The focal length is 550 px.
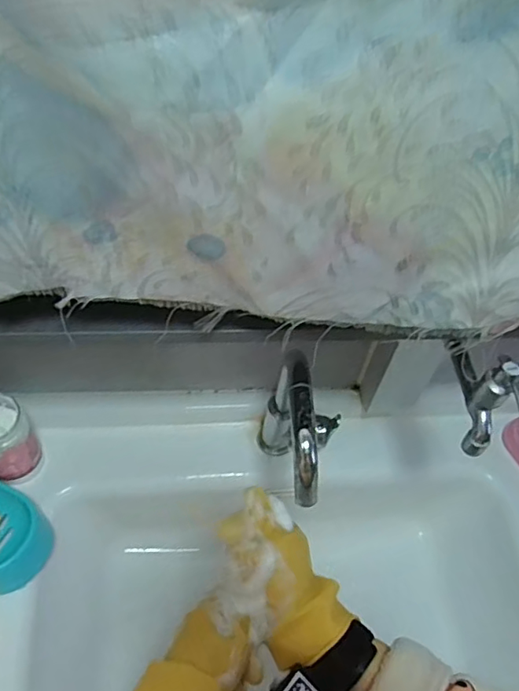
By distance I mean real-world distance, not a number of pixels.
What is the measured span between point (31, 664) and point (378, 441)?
1.769 ft

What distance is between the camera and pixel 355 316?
43.7cm

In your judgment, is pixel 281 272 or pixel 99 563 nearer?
pixel 281 272

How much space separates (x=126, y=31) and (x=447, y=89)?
0.172m

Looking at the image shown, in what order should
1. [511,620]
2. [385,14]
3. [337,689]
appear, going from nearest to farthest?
[385,14], [337,689], [511,620]

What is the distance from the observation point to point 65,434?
730 mm

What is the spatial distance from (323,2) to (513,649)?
0.761 m

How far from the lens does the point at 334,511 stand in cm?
82.9

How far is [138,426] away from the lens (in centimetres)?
75.5

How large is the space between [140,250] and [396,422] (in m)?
0.511

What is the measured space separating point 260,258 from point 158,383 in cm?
39.0

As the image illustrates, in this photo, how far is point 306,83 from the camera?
31.4cm

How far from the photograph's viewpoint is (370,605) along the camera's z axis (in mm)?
799

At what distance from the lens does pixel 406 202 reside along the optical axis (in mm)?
377

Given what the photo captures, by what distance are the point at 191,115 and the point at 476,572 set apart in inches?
27.60

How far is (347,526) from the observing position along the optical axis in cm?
82.6

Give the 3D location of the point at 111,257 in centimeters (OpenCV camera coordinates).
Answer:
(-10.5, -5.9, 40.5)

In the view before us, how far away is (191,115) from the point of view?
313 millimetres

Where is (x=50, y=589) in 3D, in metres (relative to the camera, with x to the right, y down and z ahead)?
(-0.265, 0.311, 0.661)

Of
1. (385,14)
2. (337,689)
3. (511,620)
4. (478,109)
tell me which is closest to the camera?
(385,14)

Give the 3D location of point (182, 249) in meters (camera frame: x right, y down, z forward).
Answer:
(-0.053, -0.063, 0.394)

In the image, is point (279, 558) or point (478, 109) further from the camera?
point (279, 558)

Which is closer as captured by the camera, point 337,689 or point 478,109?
point 478,109
